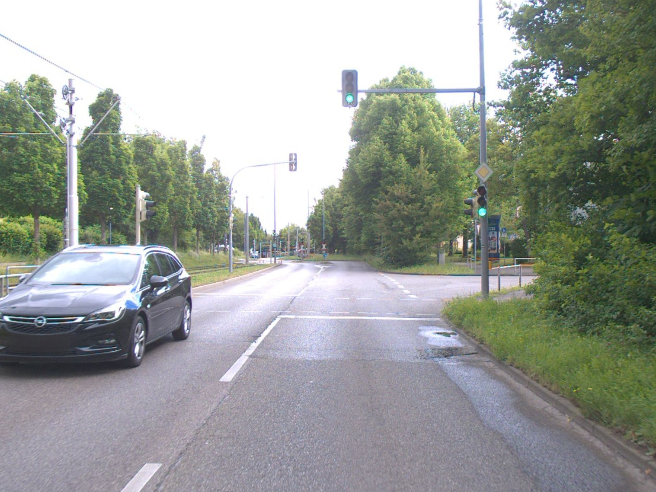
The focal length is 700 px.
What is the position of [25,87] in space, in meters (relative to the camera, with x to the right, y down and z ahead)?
(-15.21, -7.61, 35.77)

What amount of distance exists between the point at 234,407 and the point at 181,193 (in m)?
61.2

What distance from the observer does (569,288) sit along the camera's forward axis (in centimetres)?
1018

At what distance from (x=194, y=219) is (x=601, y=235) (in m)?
65.5

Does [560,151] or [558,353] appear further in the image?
[560,151]

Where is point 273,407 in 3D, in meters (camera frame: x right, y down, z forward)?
(-0.53, 1.51, 6.87)

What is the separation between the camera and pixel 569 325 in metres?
10.3

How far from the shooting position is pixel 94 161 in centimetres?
4602

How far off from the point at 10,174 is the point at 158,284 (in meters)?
29.4

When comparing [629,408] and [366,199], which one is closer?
[629,408]

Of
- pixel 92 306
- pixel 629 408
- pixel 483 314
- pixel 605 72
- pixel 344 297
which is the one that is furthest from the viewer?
pixel 344 297

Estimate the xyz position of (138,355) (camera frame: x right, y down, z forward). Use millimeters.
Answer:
(-2437, 1344, 9079)

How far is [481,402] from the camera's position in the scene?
7091mm

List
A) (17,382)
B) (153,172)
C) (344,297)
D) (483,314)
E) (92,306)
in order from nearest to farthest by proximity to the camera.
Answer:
(17,382)
(92,306)
(483,314)
(344,297)
(153,172)

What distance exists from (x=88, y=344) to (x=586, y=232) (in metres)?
8.42

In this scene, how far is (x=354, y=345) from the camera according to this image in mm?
10992

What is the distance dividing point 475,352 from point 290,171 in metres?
29.2

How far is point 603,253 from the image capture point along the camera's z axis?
1167 cm

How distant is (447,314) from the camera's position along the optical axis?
1570 cm

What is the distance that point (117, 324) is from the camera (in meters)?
8.62

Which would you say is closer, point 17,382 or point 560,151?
point 17,382

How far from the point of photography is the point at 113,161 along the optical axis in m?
46.1

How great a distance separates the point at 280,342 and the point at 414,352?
2269mm
